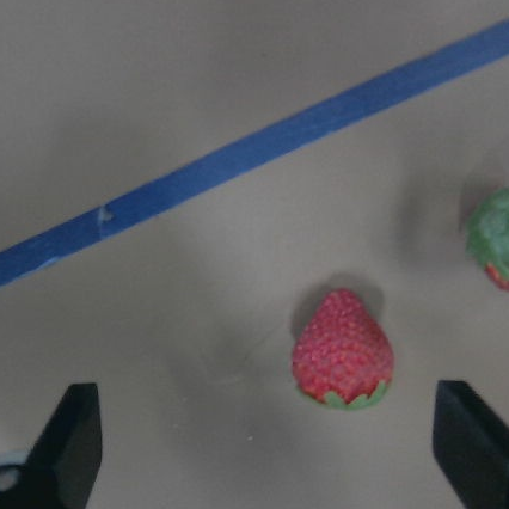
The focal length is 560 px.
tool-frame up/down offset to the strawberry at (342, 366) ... Up 6 mm.
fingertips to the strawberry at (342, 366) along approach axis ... 8 mm.
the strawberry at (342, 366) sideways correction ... Right 23 mm.
